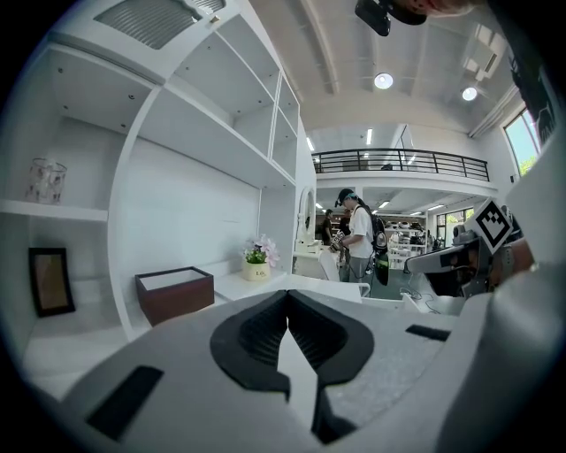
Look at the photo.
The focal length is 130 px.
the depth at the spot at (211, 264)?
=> 532 mm
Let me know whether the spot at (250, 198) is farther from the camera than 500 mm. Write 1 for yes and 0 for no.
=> 1
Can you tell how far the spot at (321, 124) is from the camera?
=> 3939 mm
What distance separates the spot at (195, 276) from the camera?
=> 374 mm
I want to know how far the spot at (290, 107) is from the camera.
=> 767 mm
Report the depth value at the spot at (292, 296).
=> 97 mm
